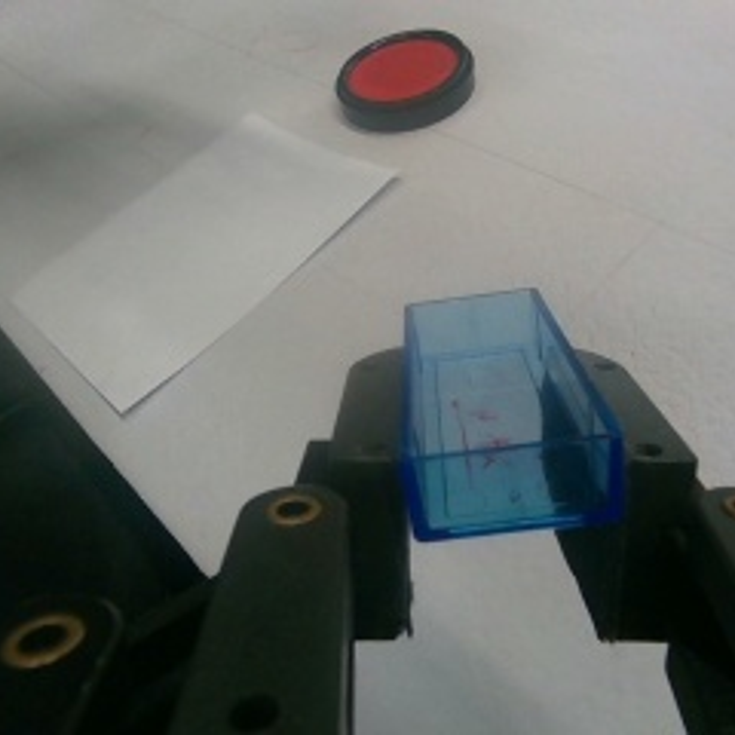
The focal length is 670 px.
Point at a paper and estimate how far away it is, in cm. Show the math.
Location: (163, 280)
Opposite edges: (69, 354), (320, 148)
Apparent size = √((320 - 69)² + (354 - 148)²) = 325 px
Physical size ≈ 14.6 cm
Depth = focal length · physical size / apparent size = 670 · 14.6 / 325 = 30.1 cm
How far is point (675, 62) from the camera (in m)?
0.31
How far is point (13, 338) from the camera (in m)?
0.28
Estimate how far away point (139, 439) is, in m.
0.24
